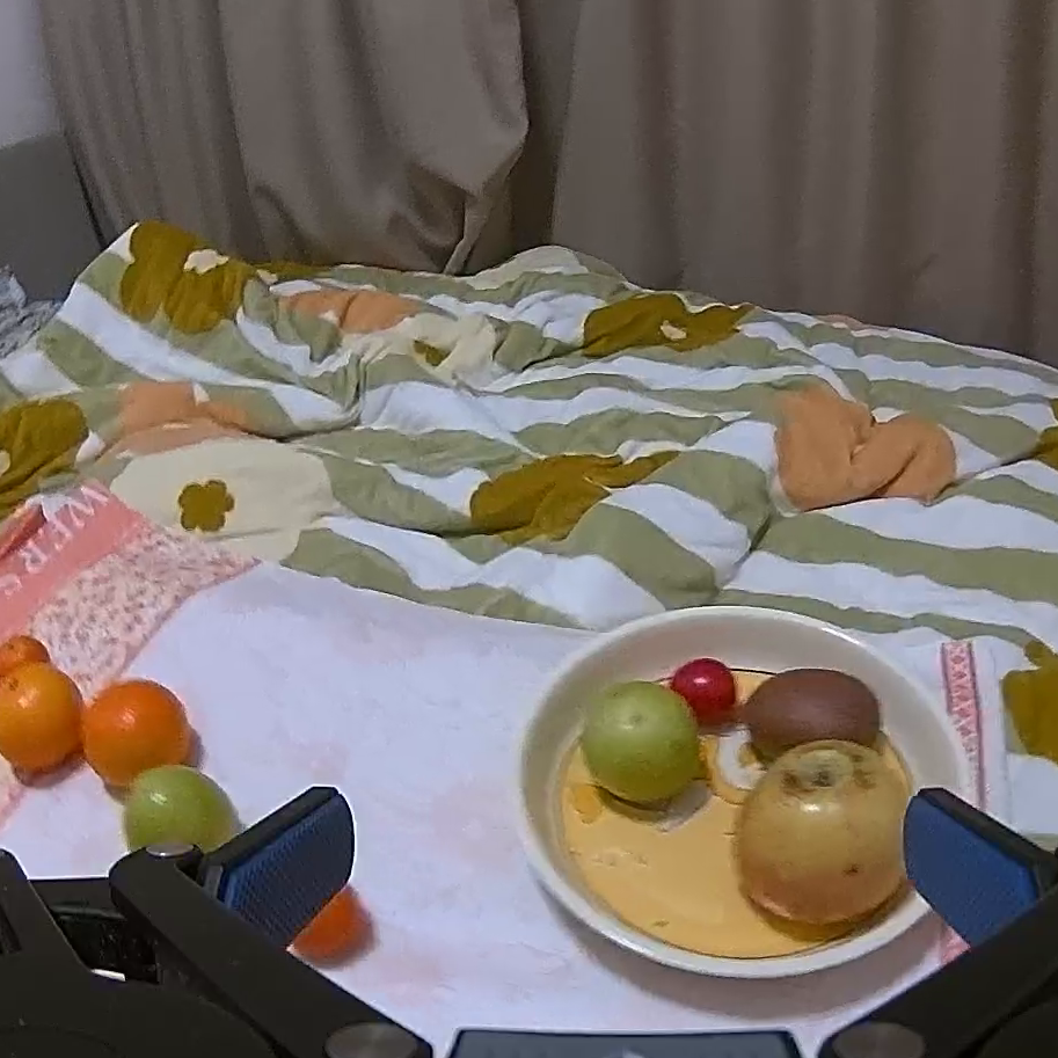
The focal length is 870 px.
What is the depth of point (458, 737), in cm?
41.4
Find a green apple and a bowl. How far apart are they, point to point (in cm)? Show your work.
Green apple: at (639, 744), depth ~ 35.4 cm
Bowl: at (735, 634), depth ~ 43.2 cm
Difference in the image plane ~ 6.5 cm
Depth difference = 43.2 - 35.4 = 7.8 cm
Distance = sqrt(difference in the image plane**2 + depth difference**2) = sqrt(6.5**2 + 7.8**2) = 10.2 cm
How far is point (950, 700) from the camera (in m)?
0.430
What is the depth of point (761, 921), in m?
0.329
